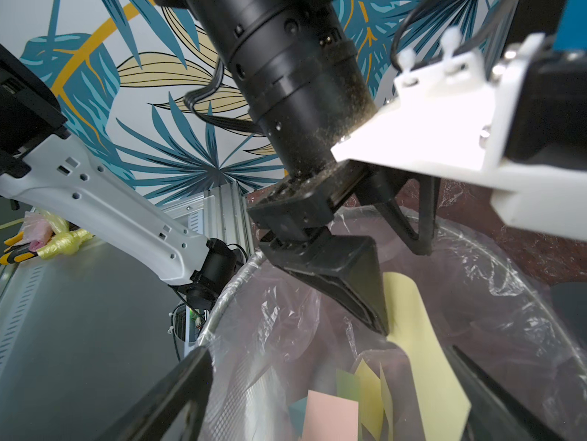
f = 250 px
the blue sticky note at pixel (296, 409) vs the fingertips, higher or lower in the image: lower
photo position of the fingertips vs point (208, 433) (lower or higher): higher
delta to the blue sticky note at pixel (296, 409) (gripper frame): left 2.7 cm; down 16.9 cm; forward 7.0 cm
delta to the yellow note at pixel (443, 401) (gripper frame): right 4.2 cm; down 0.7 cm; back 1.1 cm
